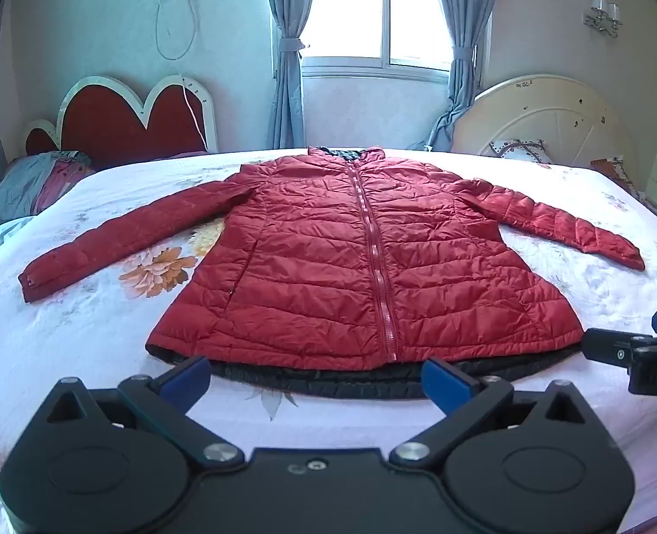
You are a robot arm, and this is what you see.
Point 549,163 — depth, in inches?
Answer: 60.2 inches from the camera.
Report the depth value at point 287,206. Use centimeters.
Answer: Its depth is about 57.8 centimeters.
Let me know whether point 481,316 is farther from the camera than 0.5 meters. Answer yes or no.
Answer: no
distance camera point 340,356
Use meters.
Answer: Close to 0.329 meters.
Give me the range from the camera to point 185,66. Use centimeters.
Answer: It's 130.4 centimeters away.
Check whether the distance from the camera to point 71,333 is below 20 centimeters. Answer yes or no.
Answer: no
